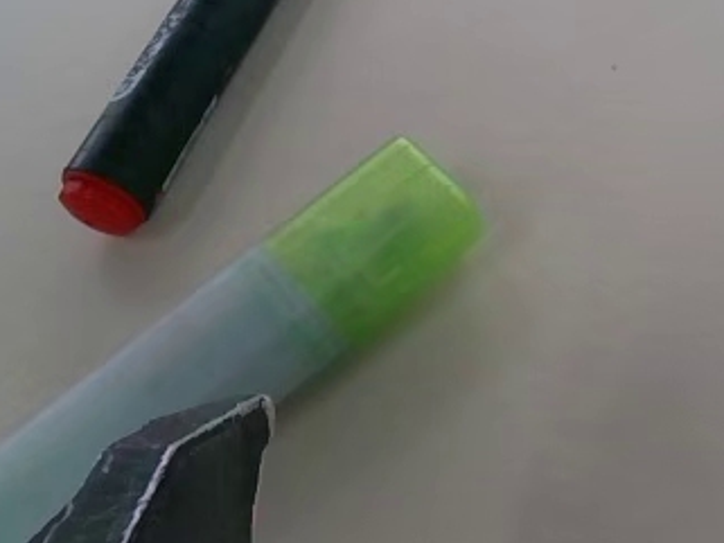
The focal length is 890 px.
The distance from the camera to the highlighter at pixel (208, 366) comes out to 166 millimetres.
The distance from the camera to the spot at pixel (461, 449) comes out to 147 millimetres.
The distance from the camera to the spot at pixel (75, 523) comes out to 69 millimetres.
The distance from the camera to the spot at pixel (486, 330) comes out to 159 millimetres.
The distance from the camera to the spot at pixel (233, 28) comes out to 214 millimetres.
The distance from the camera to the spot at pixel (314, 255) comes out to 166 millimetres.
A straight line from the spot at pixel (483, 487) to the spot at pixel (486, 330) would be 30 millimetres long.
